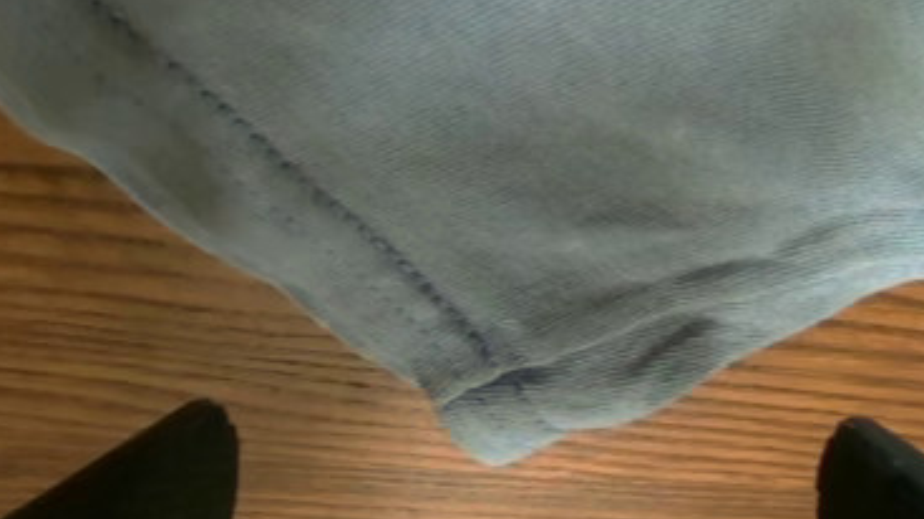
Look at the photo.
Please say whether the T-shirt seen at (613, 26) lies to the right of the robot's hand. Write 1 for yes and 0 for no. 1
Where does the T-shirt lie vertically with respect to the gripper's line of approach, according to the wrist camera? Up: 4.3 cm.
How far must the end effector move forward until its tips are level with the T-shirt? 2.6 cm.
